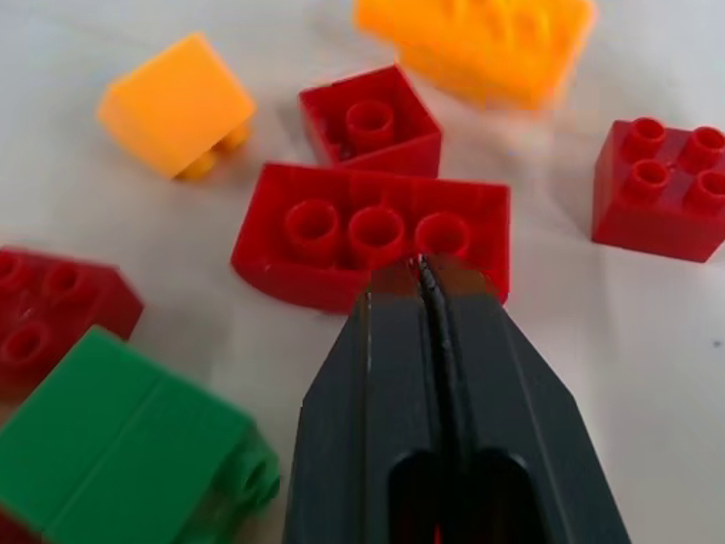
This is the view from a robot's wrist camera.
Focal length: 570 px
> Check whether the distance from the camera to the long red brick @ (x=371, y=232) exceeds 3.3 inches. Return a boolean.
True
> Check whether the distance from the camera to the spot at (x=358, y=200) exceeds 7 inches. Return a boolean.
False
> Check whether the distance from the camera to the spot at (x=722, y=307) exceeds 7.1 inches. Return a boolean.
False
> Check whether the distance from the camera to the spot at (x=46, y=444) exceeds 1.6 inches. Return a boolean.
True
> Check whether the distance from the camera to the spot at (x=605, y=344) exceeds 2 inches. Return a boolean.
True
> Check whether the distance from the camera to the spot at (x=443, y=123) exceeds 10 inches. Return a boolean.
False
